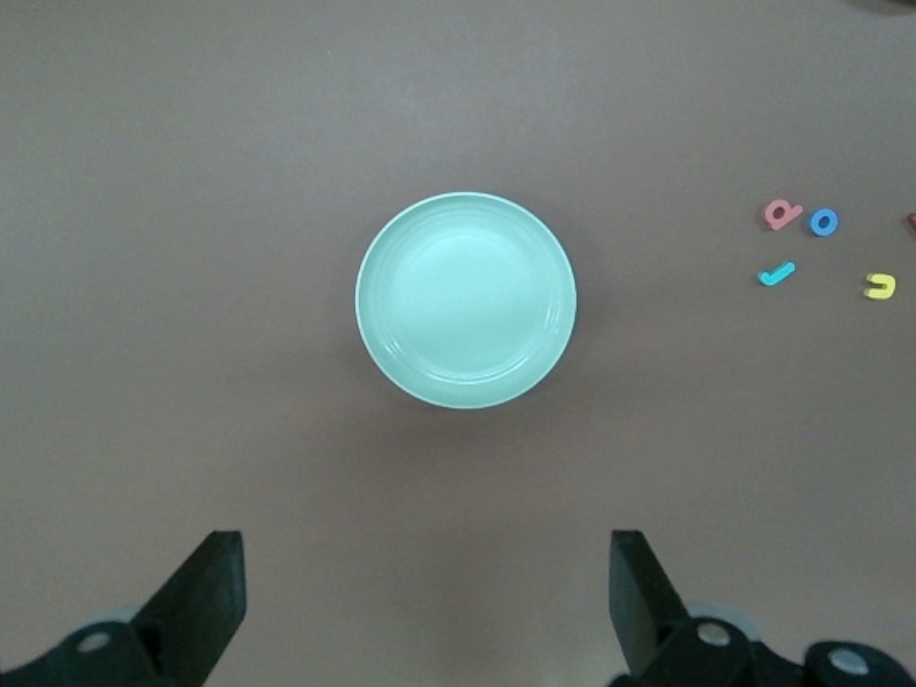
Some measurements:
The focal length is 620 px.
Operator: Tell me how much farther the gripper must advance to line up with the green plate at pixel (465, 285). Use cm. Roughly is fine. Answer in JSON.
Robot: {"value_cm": 42}
